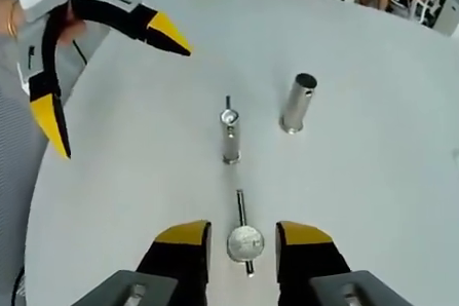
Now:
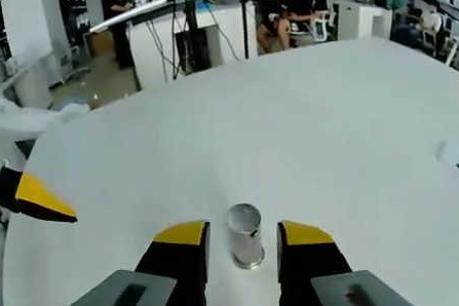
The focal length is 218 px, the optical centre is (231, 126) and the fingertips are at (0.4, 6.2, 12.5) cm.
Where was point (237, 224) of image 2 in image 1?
[297, 84]
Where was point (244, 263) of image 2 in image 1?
[288, 127]
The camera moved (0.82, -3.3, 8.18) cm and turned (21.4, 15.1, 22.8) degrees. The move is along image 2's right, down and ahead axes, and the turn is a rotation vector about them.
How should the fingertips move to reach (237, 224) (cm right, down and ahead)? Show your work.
In image 1: (297, 84)
Lens distortion: too large to triangulate
Estimated depth ≈ 10.5 cm
Right of the camera ≈ 0.3 cm
Down from the camera ≈ 5.1 cm
From the fingertips = (right, down, depth) - fingertips = (0.3, 5.1, 10.5) - (0.4, 6.2, 12.5) = (-0.1, -1.1, -2.0) cm
Between the fingers? maybe
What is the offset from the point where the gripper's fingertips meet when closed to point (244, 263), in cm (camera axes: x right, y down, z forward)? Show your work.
In image 1: (288, 127)
Lens distortion: too large to triangulate
Estimated depth ≈ 13.5 cm
Right of the camera ≈ 1.0 cm
Down from the camera ≈ 9.9 cm
From the fingertips = (right, down, depth) - fingertips = (1.0, 9.9, 13.5) - (0.4, 6.2, 12.5) = (0.6, 3.7, 1.0) cm
Between the fingers? no
